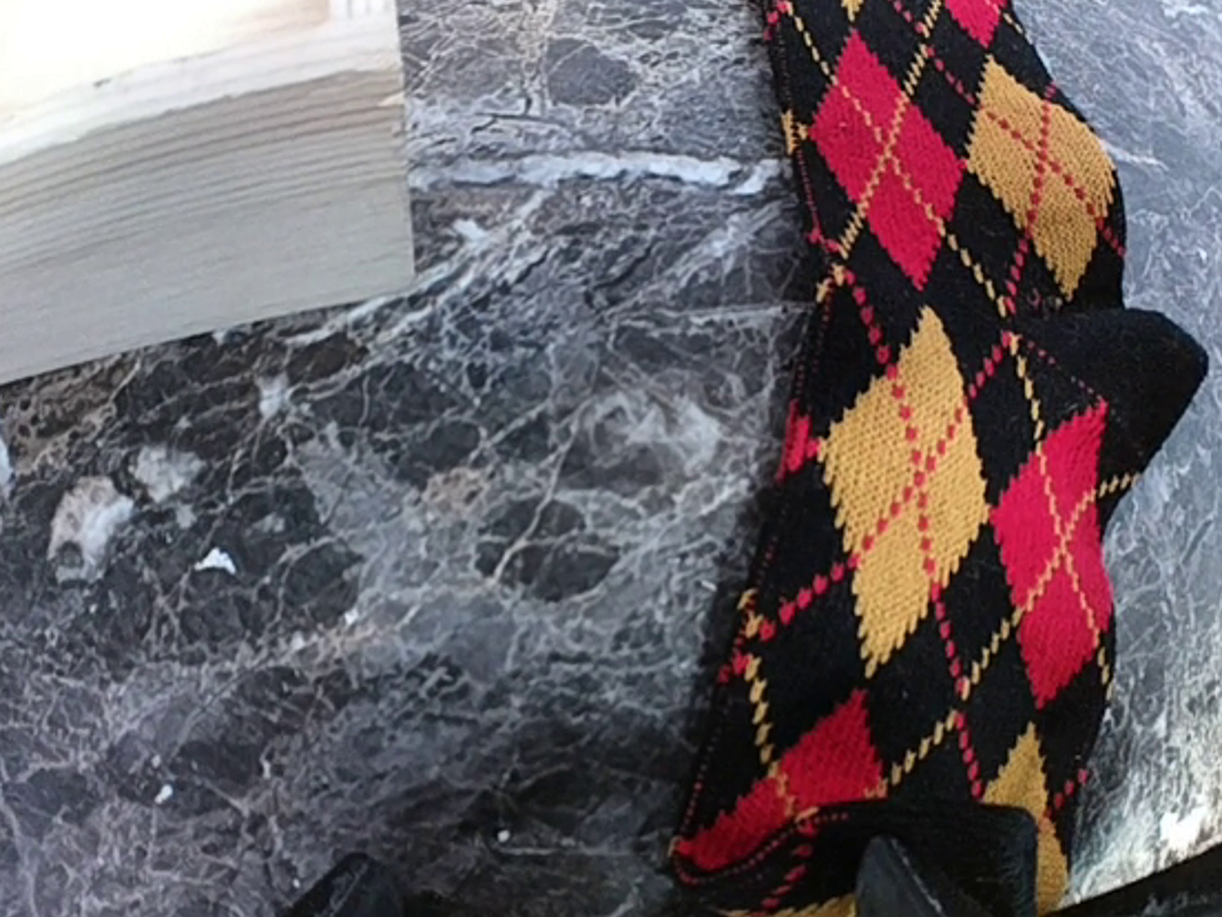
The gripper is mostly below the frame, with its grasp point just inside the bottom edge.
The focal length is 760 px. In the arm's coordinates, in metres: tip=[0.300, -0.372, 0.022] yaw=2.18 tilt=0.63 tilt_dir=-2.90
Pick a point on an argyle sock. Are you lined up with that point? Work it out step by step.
Argyle sock: at (913, 676)
Where the gripper would land if lowered straight down: (610, 867)
Error right in the image ≈ 0.048 m
Error up in the image ≈ 0.026 m
Image right, in the arm's axes = (cos(yaw), sin(yaw)) = (cos(2.18), sin(2.18)) = (-0.572, 0.820)
Image up, in the arm's axes = (-sin(yaw), cos(yaw)) = (-0.820, -0.572)
Move = error right · image right + error up · image up = 0.048 · (-0.572, 0.820) + 0.026 · (-0.820, -0.572) = (-0.049, 0.024) m
Goal = tip + move = (0.300, -0.372) + (-0.049, 0.024) = (0.251, -0.348) m
Distance to move = √((-0.049)² + 0.024²) = 0.055 m
Lined up (within 0.02 m)? 0.055 ≥ 0.02, so no
